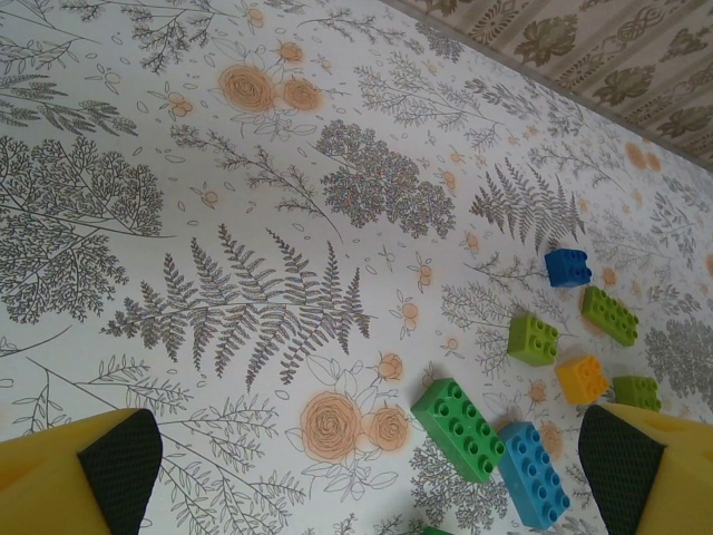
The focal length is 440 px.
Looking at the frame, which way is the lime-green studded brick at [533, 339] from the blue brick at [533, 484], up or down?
up

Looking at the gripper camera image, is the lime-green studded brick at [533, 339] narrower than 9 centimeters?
yep

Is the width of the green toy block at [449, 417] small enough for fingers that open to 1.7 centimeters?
nope

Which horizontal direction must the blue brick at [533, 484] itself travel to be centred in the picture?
left

